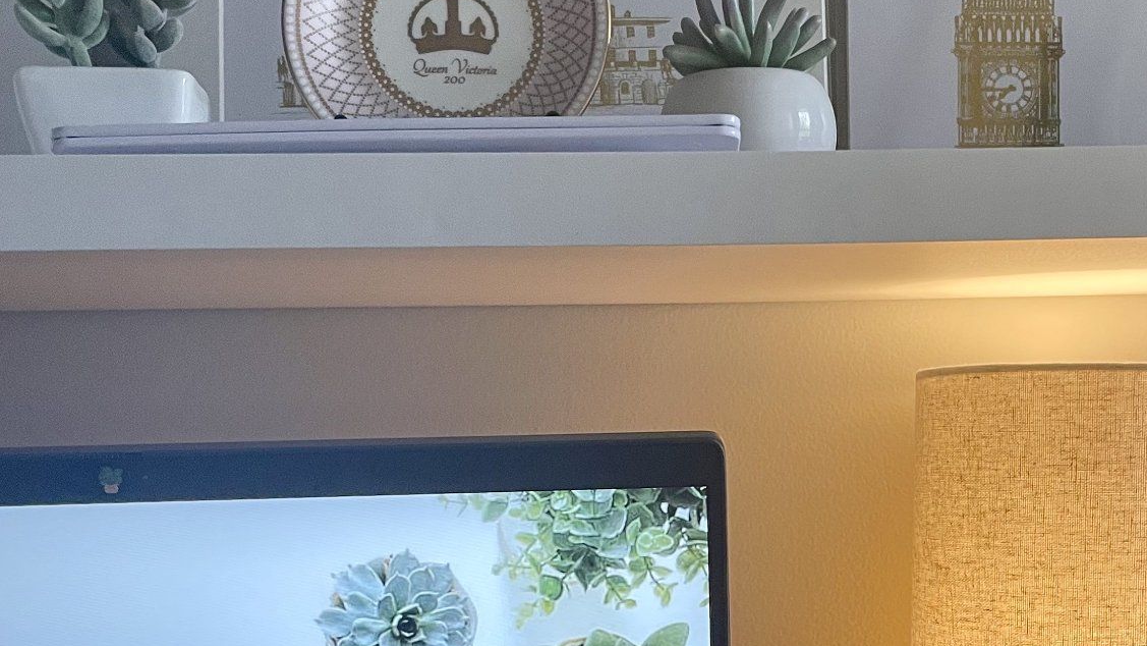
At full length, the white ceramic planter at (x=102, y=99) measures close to 3 inches.
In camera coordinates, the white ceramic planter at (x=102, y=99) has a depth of 28 inches.
